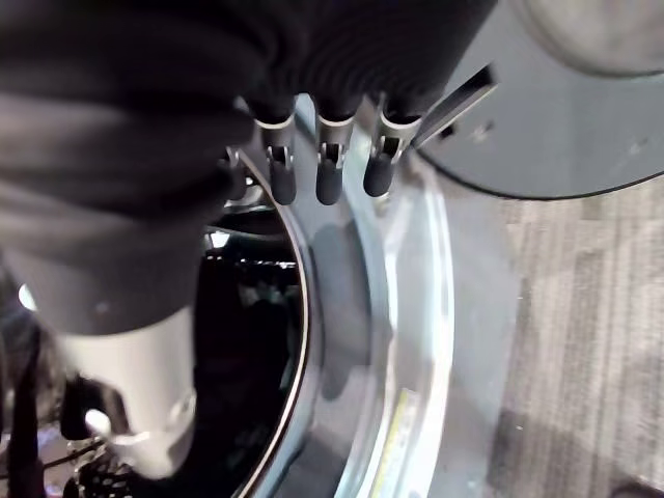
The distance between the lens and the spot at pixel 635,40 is 0.17 meters.
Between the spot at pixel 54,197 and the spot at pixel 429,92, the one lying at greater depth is the spot at pixel 429,92.
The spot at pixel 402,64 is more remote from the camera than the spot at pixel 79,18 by 0.03 meters.
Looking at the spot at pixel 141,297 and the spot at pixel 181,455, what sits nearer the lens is the spot at pixel 141,297.
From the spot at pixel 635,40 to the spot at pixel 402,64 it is 0.19 meters.
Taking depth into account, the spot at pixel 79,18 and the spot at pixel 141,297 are 0.04 meters apart.
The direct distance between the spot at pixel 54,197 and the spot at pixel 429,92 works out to 0.08 meters.
